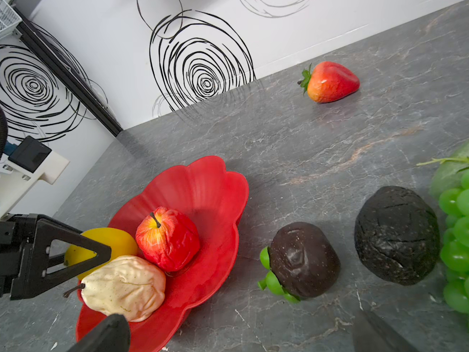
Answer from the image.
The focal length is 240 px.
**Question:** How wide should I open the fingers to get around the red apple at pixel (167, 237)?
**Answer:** 7 centimeters

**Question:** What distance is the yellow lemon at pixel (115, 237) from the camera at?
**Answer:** 31 centimeters

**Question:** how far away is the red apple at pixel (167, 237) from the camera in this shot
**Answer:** 27 centimeters

